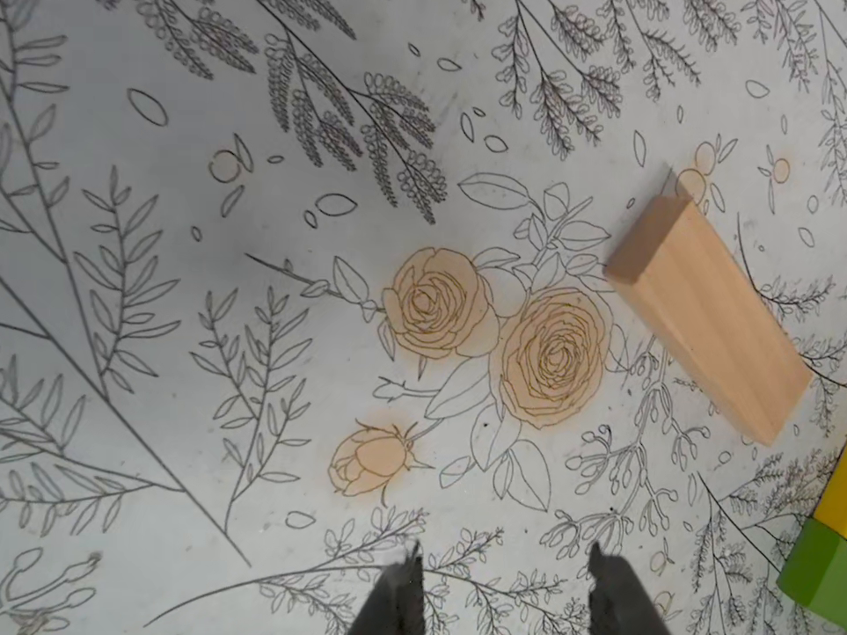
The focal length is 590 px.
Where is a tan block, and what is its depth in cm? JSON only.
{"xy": [706, 318], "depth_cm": 17.7}
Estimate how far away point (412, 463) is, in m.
0.153
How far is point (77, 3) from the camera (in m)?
0.105
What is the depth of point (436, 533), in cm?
16.0
